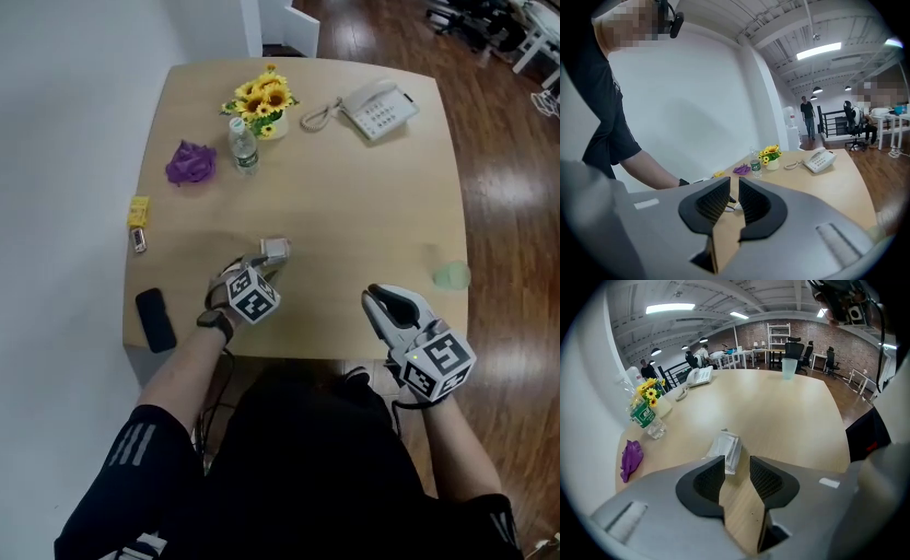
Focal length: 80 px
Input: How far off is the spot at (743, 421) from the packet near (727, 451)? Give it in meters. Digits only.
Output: 0.099
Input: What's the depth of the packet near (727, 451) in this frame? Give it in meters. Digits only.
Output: 0.135
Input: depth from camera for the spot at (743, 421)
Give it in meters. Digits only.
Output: 0.214
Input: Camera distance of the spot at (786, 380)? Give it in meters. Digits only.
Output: 0.358
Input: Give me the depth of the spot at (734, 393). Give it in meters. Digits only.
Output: 0.327
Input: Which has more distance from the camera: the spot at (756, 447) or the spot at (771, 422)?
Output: spot at (771, 422)
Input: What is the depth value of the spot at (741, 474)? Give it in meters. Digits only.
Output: 0.127
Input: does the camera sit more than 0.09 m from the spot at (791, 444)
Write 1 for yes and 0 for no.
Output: 1
